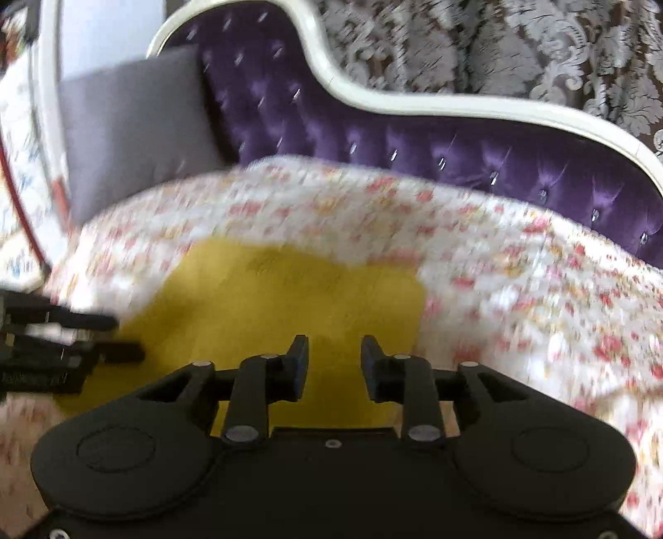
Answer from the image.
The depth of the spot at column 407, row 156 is 53.7 centimeters.
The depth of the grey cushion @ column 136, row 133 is 48.5 centimeters.
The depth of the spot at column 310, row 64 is 59.4 centimeters.
